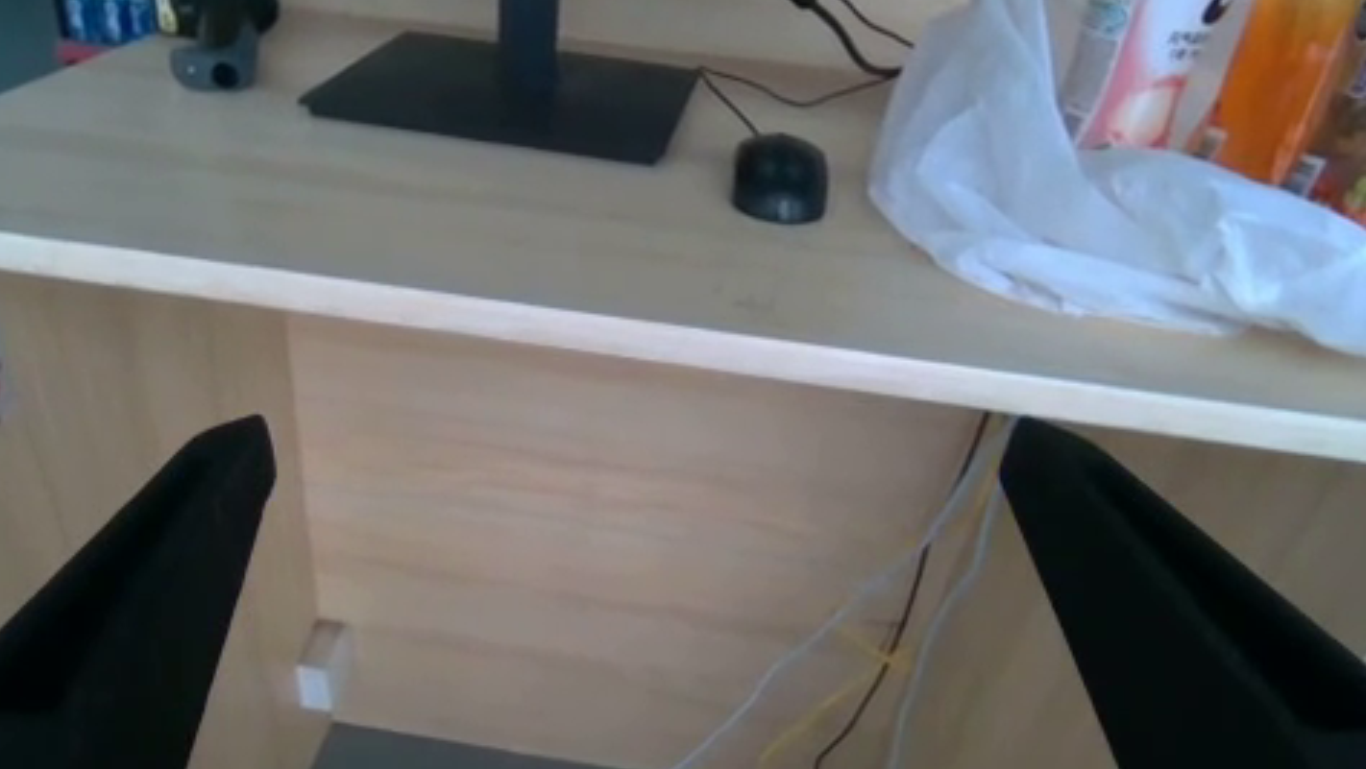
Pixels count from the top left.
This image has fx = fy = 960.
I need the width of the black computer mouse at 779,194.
About 0.050 m

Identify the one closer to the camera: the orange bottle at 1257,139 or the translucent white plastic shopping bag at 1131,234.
The translucent white plastic shopping bag

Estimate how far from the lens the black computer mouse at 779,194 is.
About 0.509 m

